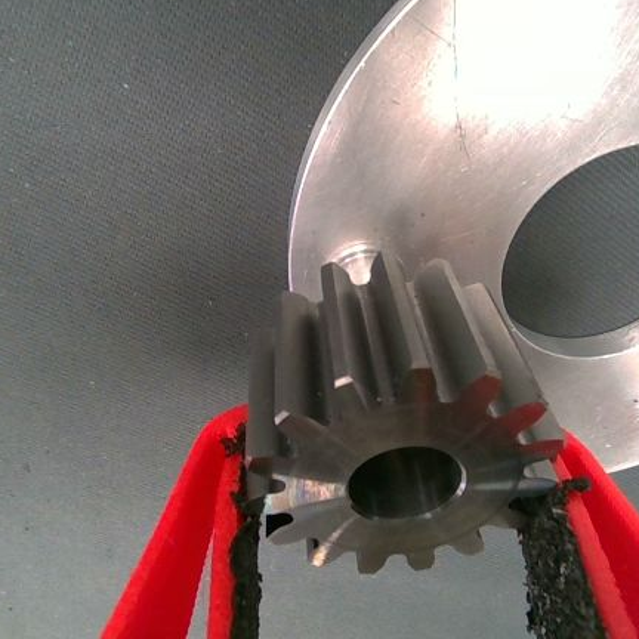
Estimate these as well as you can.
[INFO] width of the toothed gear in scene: 3.9 cm
